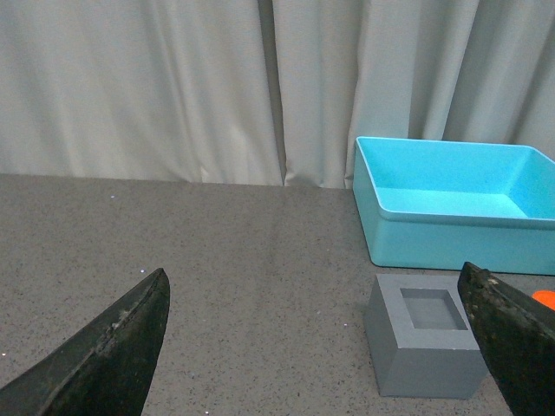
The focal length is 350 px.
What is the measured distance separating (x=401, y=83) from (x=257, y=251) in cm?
35.7

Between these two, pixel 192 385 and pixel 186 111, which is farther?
pixel 186 111

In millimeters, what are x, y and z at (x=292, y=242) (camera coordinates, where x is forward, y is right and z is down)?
(537, 24, 45)

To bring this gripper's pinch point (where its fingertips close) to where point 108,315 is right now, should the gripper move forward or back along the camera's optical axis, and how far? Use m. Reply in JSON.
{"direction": "back", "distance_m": 0.026}

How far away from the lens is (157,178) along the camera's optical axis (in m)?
0.68

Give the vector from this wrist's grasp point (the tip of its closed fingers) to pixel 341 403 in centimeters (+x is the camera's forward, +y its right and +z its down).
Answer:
(23.0, 5.2, 16.5)

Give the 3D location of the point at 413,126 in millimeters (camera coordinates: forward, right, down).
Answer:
(629, 249, -158)

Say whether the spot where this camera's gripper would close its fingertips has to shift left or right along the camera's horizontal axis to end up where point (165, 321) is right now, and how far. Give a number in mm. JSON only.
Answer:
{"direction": "left", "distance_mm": 41}

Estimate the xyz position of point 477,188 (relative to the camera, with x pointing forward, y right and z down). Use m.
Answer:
(0.671, 0.391, -0.048)

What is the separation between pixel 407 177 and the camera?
0.66 meters

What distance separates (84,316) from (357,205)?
1.460 feet

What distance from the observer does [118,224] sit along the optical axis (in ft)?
1.84

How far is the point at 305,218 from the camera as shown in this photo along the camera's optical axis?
59.0 centimetres

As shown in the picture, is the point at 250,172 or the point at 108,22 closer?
the point at 108,22

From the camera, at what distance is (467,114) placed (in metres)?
0.62

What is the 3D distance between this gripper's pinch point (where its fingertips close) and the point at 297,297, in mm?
352

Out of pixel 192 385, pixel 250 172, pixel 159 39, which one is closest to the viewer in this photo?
pixel 192 385

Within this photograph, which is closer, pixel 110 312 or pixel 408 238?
pixel 110 312

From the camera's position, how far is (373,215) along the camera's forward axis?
1.573 feet

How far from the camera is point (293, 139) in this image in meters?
0.60

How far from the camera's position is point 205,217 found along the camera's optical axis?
1.923 ft

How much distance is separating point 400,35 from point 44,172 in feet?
2.28

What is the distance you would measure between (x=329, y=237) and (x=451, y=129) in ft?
1.05

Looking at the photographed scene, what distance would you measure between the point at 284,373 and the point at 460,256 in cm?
28.8

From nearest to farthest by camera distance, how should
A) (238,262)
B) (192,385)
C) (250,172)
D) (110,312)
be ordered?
(110,312) → (192,385) → (238,262) → (250,172)

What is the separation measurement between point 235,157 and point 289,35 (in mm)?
237

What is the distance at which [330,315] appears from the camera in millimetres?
420
